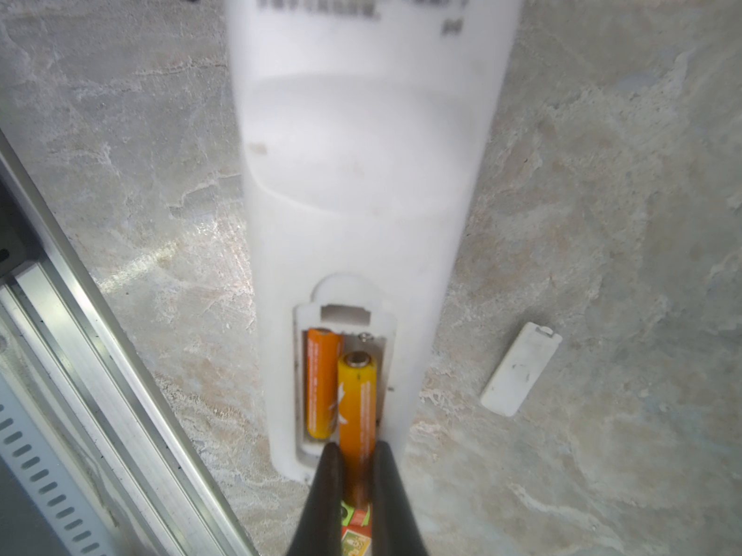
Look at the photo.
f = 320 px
For a grab at the centre of this view, which way should the robot correct to get the white bay cover at (521, 370), right or left?
right

If the image were rotated a full 360 degrees, which side would the white bay cover at (521, 370) be on, left or right?
right

